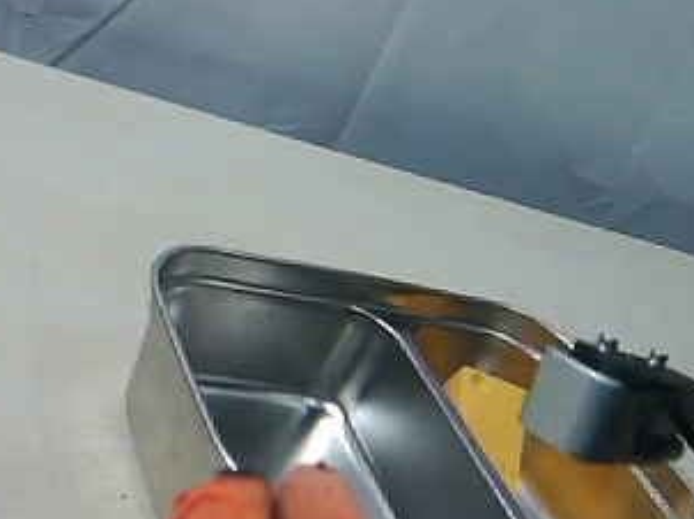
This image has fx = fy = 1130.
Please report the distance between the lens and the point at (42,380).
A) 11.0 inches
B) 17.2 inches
B

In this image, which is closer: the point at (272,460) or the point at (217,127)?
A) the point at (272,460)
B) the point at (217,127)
A

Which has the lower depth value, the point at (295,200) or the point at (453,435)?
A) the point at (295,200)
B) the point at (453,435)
B

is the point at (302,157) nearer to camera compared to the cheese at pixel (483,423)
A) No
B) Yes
A

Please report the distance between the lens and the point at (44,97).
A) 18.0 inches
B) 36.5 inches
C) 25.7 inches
C

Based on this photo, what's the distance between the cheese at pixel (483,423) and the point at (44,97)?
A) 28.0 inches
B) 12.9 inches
B

